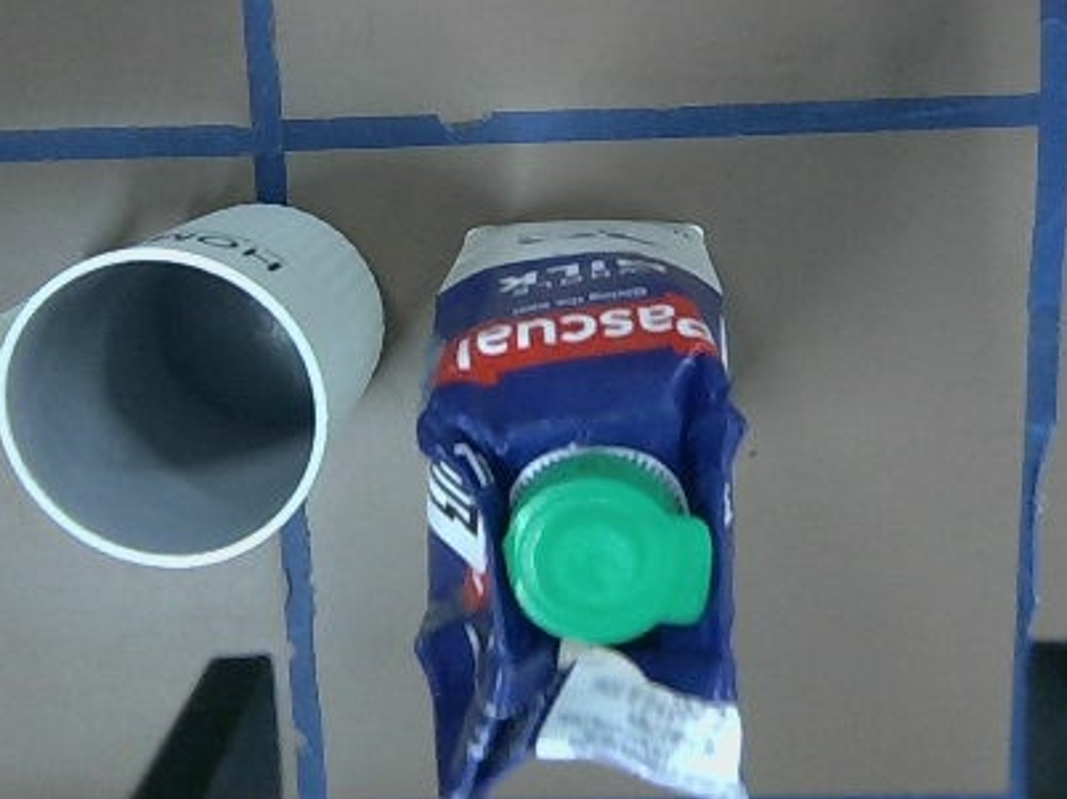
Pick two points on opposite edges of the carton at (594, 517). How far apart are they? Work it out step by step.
Actual size: about 6.4 cm
Endpoints: (427, 519), (730, 517)
Size in the image = sqrt((730 - 427)^2 + (519 - 517)^2) = 303 px
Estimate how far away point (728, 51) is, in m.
0.379
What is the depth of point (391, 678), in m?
0.420
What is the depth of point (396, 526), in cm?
41.2
